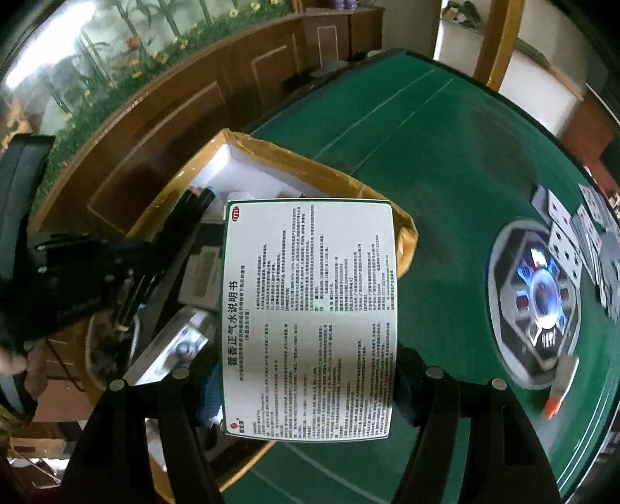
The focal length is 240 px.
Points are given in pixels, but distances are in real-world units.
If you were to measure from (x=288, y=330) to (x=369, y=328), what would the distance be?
3.0cm

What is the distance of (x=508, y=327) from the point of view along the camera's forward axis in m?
0.165

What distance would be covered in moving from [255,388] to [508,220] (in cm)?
29.6

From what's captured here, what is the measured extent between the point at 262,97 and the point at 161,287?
0.980 m

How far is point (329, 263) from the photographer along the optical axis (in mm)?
91

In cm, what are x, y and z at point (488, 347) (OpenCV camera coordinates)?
(16.5, 7.7, 16.3)

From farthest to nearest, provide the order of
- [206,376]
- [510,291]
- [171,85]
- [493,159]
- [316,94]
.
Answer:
[171,85], [316,94], [493,159], [510,291], [206,376]

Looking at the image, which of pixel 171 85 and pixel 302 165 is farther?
pixel 171 85

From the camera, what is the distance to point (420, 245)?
0.205m

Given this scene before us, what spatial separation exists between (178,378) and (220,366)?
0.75 inches

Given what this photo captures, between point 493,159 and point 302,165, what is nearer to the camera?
point 302,165

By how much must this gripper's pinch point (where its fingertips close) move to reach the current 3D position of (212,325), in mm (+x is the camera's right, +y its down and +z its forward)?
(-77, 13, 46)

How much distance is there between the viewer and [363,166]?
24.4cm

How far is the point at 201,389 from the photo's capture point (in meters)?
0.069

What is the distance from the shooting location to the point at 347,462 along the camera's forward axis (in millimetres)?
146

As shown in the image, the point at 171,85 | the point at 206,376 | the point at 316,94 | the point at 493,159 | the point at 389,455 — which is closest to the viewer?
the point at 206,376

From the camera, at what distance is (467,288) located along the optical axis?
0.185 metres

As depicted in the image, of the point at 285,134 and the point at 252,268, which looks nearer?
the point at 252,268

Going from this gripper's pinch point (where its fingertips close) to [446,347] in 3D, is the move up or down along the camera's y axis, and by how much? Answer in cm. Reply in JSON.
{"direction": "down", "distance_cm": 3.6}

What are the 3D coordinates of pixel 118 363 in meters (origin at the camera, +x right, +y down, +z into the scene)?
(-0.184, 0.098, 0.163)

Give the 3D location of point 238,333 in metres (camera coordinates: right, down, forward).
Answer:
(-0.027, 0.027, 0.087)

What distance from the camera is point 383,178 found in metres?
0.235

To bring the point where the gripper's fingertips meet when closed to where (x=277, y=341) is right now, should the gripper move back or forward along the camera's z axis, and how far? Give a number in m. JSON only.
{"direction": "back", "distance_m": 0.043}

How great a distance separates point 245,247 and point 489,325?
0.217 m

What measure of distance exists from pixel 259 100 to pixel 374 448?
3.682ft

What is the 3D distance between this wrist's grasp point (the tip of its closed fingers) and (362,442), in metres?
0.120

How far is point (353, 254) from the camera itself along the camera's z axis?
0.091m
